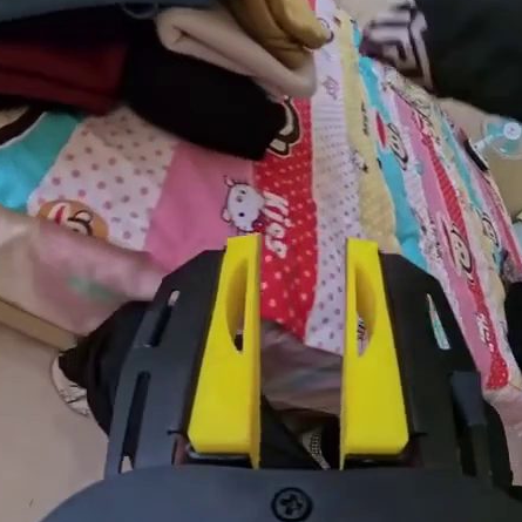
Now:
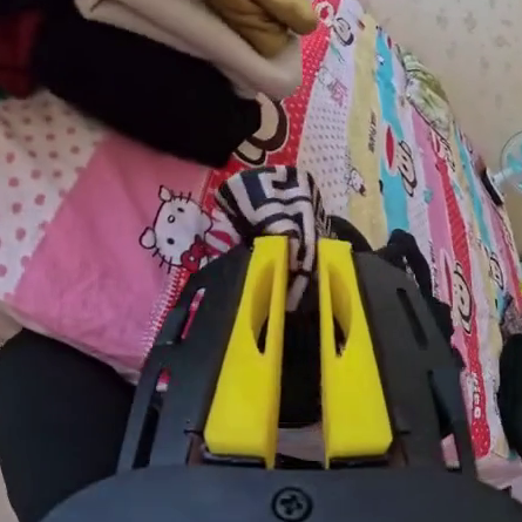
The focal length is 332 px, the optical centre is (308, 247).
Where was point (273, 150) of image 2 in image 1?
[294, 142]
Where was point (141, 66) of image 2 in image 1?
[204, 84]
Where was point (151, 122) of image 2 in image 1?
[211, 127]
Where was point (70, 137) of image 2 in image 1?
[152, 144]
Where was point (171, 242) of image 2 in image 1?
[242, 215]
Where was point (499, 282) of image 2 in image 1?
[494, 239]
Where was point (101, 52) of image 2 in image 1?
[175, 75]
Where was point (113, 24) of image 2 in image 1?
[189, 54]
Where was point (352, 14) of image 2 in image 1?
[328, 12]
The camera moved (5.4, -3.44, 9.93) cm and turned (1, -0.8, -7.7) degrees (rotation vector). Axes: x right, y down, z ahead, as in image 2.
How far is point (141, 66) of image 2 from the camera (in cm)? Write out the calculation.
Same point in image 1: (204, 84)
Lens distortion: too large to triangulate
Depth by eye: about 22.9 cm
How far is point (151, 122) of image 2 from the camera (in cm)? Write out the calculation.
Same point in image 1: (211, 127)
Lens distortion: too large to triangulate
Depth by eye: about 27.3 cm
